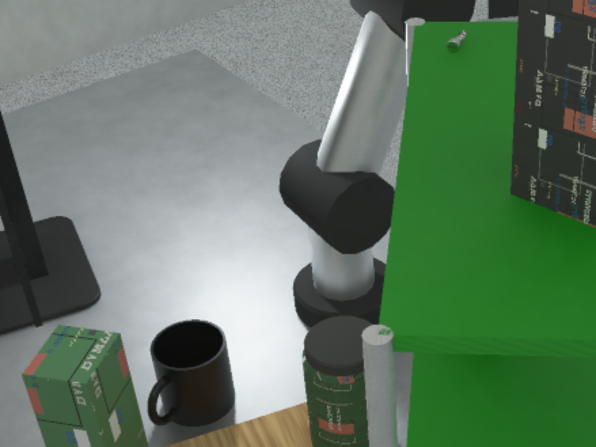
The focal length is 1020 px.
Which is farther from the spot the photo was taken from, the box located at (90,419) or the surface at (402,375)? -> The surface at (402,375)
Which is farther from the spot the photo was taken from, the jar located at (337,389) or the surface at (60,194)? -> The surface at (60,194)
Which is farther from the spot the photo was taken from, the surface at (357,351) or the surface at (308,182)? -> The surface at (308,182)
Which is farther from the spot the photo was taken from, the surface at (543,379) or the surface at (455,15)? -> The surface at (455,15)
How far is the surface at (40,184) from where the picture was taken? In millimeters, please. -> 1568 mm
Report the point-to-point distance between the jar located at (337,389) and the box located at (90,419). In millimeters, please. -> 233 mm
